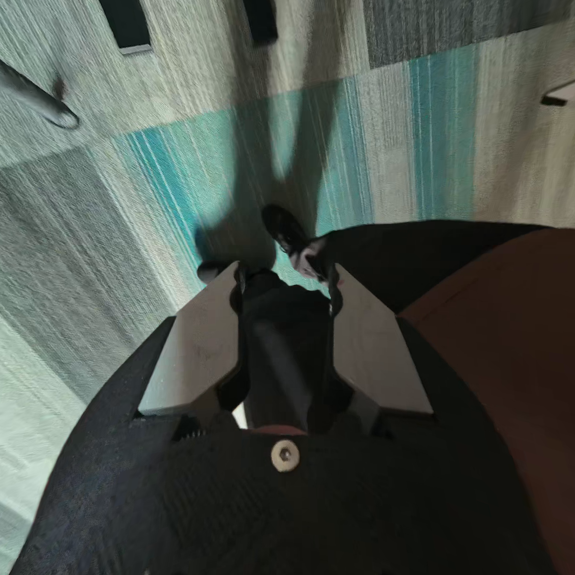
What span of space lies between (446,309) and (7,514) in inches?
67.76

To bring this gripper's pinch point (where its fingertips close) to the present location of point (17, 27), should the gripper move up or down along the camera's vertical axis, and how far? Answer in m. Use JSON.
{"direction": "up", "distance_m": 0.591}

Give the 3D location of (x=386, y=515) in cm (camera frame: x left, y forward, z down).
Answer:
(-1.7, 4.2, 4.0)

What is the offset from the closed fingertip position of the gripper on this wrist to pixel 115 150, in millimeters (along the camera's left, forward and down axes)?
(490, 535, -375)

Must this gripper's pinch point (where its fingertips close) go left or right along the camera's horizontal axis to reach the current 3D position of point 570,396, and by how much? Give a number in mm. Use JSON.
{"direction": "right", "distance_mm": 171}

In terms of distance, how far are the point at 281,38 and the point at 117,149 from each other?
0.58 m

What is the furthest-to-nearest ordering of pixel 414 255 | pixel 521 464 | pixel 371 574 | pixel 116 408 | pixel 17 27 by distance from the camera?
pixel 17 27 > pixel 414 255 > pixel 521 464 > pixel 116 408 > pixel 371 574

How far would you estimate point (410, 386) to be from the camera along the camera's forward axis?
0.221ft

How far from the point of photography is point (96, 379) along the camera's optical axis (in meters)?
0.89

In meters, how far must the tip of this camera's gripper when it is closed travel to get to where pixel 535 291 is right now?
0.21

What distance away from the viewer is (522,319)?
185 mm

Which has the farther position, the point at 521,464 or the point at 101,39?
the point at 101,39

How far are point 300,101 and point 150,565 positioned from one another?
0.99 metres

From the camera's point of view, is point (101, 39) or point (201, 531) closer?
point (201, 531)

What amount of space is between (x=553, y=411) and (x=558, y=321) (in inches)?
2.71

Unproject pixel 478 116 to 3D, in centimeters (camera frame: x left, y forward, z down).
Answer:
(-78.1, 98.6, -69.9)

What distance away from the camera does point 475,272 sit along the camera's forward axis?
0.22 m

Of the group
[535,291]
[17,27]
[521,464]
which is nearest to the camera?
[521,464]

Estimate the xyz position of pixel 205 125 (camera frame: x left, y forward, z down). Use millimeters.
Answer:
(249, 729, -490)

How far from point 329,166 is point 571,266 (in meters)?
0.81

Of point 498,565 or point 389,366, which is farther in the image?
point 389,366

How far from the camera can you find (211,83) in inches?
27.58

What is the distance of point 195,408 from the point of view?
0.206 ft

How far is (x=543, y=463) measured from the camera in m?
0.13

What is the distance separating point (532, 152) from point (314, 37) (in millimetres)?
1137

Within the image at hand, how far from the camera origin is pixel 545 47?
3.179 feet

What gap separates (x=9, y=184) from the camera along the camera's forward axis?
2.124 feet
